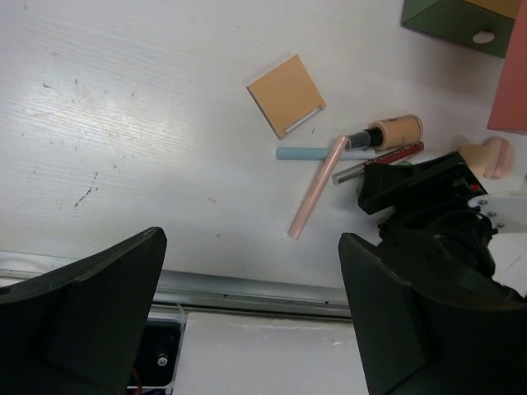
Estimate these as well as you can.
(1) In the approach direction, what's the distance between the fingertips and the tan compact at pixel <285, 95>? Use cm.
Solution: Around 23.2 centimeters to go.
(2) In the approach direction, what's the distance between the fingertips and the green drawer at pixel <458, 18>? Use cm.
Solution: Around 30.5 centimeters to go.
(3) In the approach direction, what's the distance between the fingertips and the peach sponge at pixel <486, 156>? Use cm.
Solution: Around 24.1 centimeters to go.
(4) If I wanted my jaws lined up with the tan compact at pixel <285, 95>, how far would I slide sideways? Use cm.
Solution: Just about 2.8 centimeters right.
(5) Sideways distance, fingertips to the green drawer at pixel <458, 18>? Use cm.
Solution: 22.1 centimeters right, roughly.
